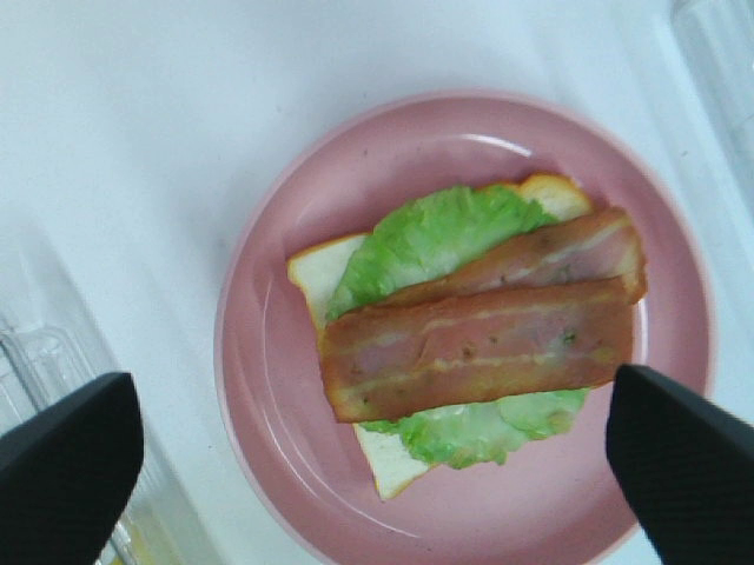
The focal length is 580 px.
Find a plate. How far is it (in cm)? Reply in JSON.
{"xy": [550, 506], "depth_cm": 26.6}
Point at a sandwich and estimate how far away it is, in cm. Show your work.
Position in the image: (469, 320)
Edges: (322, 374), (644, 271)
Span in pixels = √((644 - 322)² + (374 - 271)²) = 338 px
Real span ≈ 13.9 cm
Depth = focal length × real span / span in pixels = 580 × 13.9 / 338 = 23.9 cm
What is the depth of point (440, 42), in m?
0.264
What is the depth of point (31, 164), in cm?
25.2
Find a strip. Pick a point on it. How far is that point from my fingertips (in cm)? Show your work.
Where the fingertips would meet: at (374, 409), depth ≈ 12.1 cm
Strip: at (396, 361), depth ≈ 23.3 cm
Forward = object depth - fingertip depth = 23.3 - 12.1 = 11.2 cm
Right of the fingertips ≈ 0.9 cm
Down from the fingertips ≈ 1.1 cm
Distance = √(forward² + right² + down²) = √(11.2² + 0.9² + 1.1²) = 11.3 cm
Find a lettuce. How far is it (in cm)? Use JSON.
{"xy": [445, 228], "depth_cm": 23.7}
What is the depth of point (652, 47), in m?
0.272
